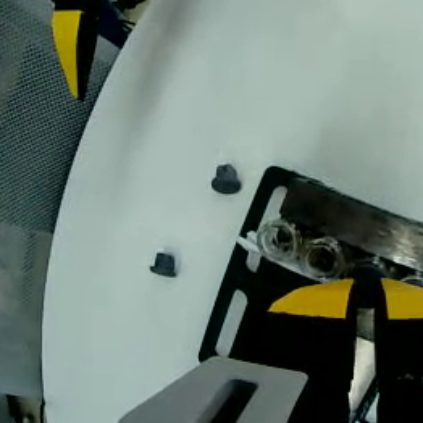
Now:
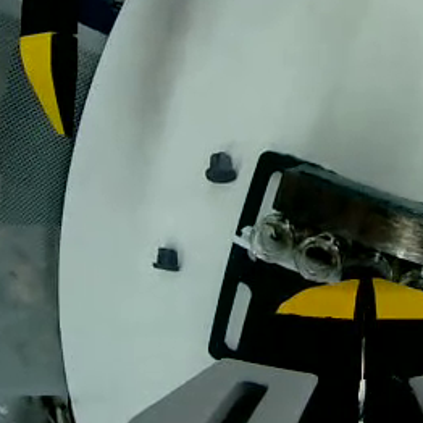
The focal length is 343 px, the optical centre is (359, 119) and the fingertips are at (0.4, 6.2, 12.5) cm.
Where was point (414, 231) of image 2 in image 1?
[409, 238]
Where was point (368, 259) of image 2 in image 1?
[368, 262]
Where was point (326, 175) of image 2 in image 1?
[328, 187]
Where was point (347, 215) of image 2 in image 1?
[349, 222]
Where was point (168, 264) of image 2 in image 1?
[165, 269]
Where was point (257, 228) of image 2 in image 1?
[262, 231]
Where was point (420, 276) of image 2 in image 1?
[417, 281]
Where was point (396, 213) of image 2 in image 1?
[394, 221]
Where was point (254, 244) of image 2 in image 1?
[259, 245]
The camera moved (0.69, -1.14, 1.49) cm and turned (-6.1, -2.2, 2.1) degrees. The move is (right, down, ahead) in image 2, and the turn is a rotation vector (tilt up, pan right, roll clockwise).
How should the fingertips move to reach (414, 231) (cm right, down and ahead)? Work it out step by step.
Match in image 1: (409, 238)
Lens distortion: small
With the camera's turn undone = (409, 238) rotated by (6.1, 2.2, -2.1) degrees = (424, 197)
Shift in y = 197 - 231 = -34 px
Pixels from centre = 197 - 119 = 78 px
Depth = (focal length * move down - pixels from centre * move ahead) / shift = (343 * (-1.14) - 78 * 1.49) / (-34) = (-391.02 - 116.22) / (-34) = -507.24 / (-34) = 14.9 cm
Right of the camera: about 2.5 cm
Down from the camera: about 5.1 cm
Offset = (right, down, depth) - fingertips = (2.5, 5.1, 14.9) - (0.4, 6.2, 12.5) = (2.1, -1.1, 2.4) cm
Between the fingers? no
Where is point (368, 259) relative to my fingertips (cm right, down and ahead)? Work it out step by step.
Match in image 1: (368, 262)
Lens distortion: large, but it has little effect on this depth
With the camera's turn undone = (368, 262) rotated by (6.1, 2.2, -2.1) degrees = (385, 220)
Shift in y = 220 - 259 = -39 px
Pixels from centre = 220 - 119 = 101 px
Depth = (focal length * move down - pixels from centre * move ahead) / shift = (343 * (-1.14) - 101 * 1.49) / (-39) = (-391.02 - 150.49) / (-39) = -541.51 / (-39) = 13.9 cm
Right of the camera: about 0.4 cm
Down from the camera: about 6.0 cm
Offset = (right, down, depth) - fingertips = (0.4, 6.0, 13.9) - (0.4, 6.2, 12.5) = (0.0, -0.2, 1.4) cm
Between the fingers? maybe
